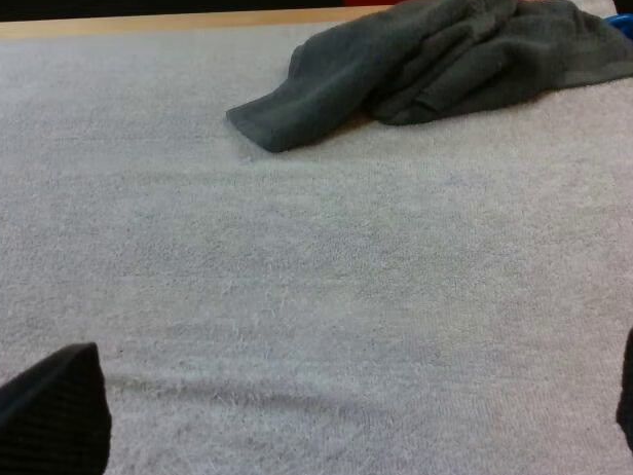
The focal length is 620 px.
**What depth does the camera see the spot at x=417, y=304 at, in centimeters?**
40.6 cm.

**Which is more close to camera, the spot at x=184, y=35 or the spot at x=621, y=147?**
The spot at x=621, y=147.

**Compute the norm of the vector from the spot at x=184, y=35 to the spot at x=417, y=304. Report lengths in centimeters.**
45.8 cm.

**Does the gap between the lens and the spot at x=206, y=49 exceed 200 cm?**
Nope.

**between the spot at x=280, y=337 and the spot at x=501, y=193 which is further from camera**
The spot at x=501, y=193.

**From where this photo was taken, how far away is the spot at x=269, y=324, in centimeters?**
41.2 cm.

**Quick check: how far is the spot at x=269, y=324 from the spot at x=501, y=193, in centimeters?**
19.9 cm.

